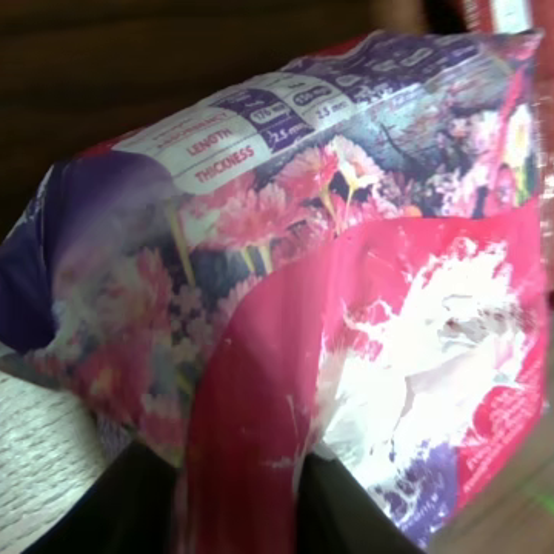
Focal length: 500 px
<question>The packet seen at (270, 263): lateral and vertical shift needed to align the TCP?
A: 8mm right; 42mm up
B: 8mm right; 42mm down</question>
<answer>A</answer>
